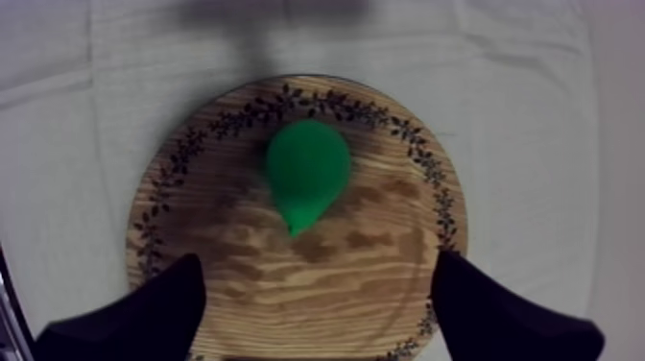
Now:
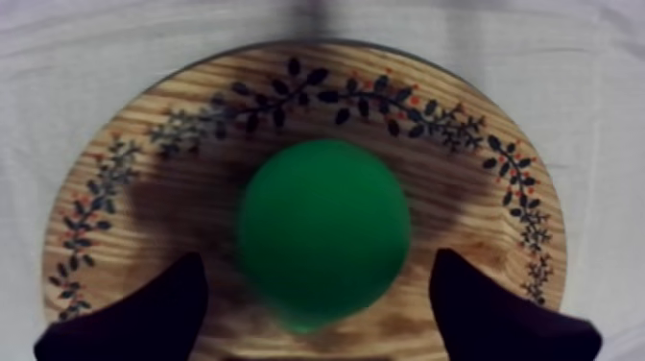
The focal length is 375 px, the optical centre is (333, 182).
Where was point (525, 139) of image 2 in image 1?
[414, 117]
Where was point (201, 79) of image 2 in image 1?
[238, 96]
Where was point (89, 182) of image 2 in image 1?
[172, 156]
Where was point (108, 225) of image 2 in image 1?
[182, 182]
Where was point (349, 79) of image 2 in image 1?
[313, 93]
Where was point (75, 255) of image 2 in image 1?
[156, 205]
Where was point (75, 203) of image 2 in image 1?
[161, 169]
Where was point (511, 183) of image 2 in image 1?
[410, 143]
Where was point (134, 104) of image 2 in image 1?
[202, 110]
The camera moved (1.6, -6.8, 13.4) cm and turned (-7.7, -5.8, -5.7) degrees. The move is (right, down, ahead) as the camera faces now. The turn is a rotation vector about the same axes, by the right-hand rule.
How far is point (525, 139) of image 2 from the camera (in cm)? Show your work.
Same point in image 1: (414, 117)
Lens distortion: too large to triangulate
Depth ~ 16.3 cm
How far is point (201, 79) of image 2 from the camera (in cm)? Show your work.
Same point in image 1: (238, 96)
Lens distortion: too large to triangulate
Depth ~ 13.8 cm
